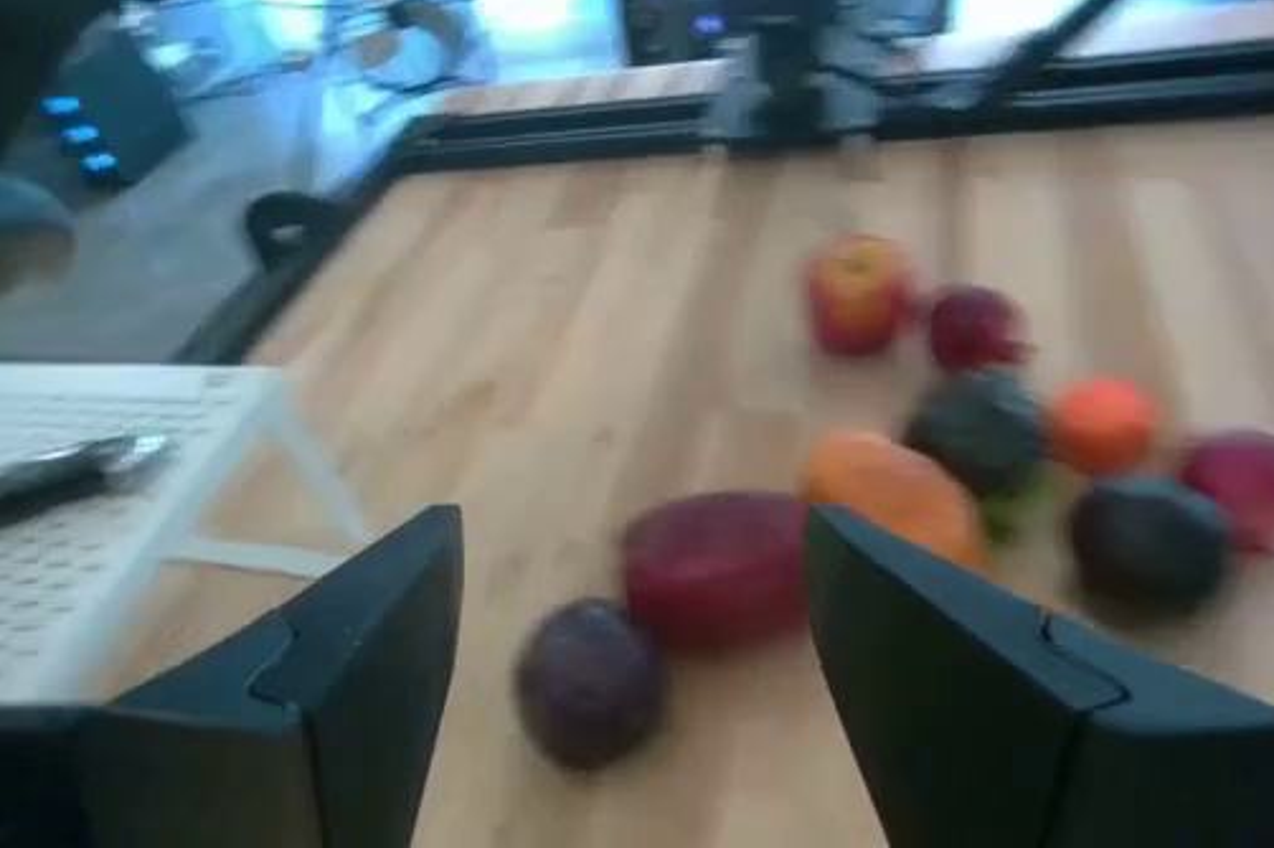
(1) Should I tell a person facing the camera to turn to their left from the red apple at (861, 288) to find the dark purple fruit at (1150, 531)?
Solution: yes
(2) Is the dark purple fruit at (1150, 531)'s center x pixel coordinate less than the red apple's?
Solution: no
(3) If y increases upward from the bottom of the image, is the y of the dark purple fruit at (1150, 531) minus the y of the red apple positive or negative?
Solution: negative
